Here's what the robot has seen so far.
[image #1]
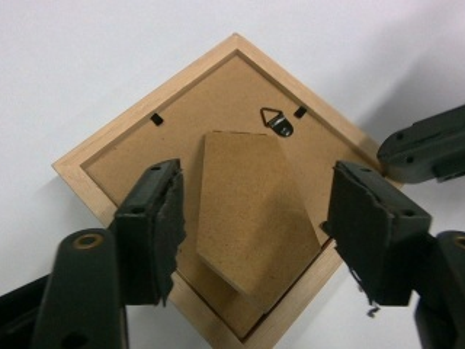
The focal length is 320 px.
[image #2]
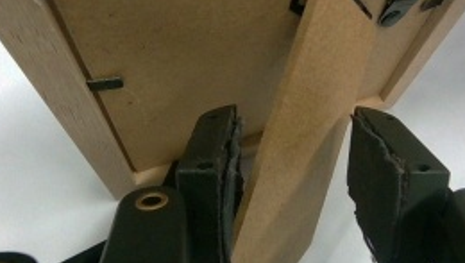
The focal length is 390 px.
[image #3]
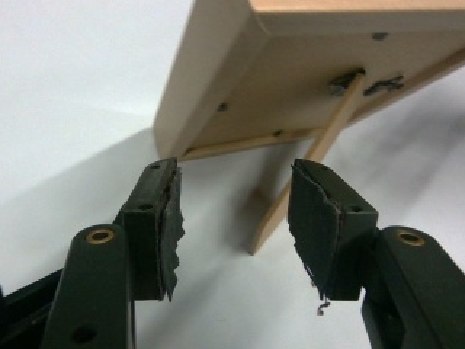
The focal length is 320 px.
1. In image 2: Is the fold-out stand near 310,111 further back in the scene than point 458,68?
no
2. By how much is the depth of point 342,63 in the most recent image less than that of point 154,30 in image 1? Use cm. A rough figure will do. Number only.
10
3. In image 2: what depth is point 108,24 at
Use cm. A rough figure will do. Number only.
8
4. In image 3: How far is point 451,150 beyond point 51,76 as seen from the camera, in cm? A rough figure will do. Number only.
4
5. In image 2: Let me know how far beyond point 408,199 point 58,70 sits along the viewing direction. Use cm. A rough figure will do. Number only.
3
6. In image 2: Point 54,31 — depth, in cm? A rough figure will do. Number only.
8
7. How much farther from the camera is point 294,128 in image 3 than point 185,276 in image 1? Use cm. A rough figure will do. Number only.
6
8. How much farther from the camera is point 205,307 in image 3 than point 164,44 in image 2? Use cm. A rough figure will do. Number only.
4
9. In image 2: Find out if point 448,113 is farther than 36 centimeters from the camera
no
